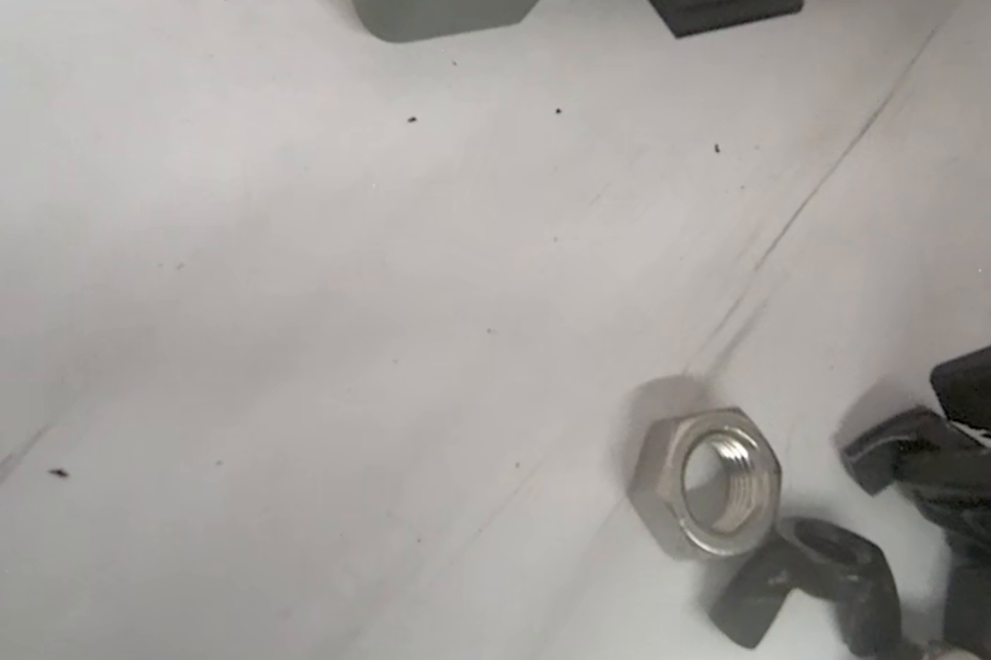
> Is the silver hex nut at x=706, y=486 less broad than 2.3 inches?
Yes
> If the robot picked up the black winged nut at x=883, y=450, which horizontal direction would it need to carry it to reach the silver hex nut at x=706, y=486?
Left
